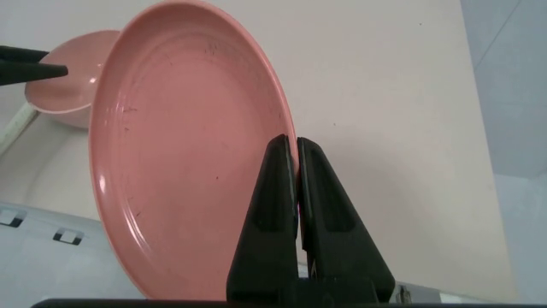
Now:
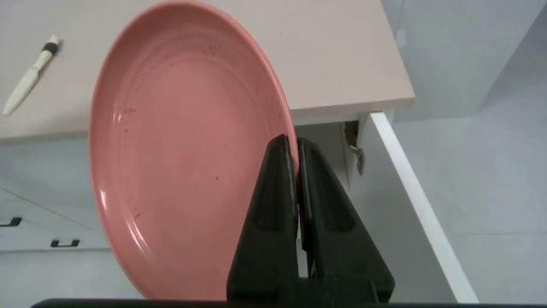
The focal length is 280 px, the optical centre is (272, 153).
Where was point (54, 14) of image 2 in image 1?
[75, 13]
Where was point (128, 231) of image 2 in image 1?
moved
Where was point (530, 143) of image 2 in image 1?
out of view
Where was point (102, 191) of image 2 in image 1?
moved
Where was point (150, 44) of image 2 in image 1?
moved
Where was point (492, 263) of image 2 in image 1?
out of view
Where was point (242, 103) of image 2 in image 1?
moved
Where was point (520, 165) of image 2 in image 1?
out of view
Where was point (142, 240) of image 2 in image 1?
moved
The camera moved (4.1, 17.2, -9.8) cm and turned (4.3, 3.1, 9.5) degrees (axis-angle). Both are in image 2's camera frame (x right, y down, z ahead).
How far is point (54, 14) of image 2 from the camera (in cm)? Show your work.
In image 1: (75, 13)
Lens distortion: small
Without the rotation = (75, 13) rotated by (-4.3, -3.1, -9.5) degrees = (39, 69)
Shift in y = 69 − 14 = 55 px
Pixels from centre = 69 − 153 = -84 px
Depth = (focal length × move down − pixels from centre × move ahead) ÷ shift = (280 × 17.2 − (-84) × (-9.8)) ÷ 55 = (4816 − 823.2) ÷ 55 = 3992.8 ÷ 55 = 72.6 cm
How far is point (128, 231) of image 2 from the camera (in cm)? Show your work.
In image 1: it moved, so can't triangulate
Depth ≈ 19.3 cm
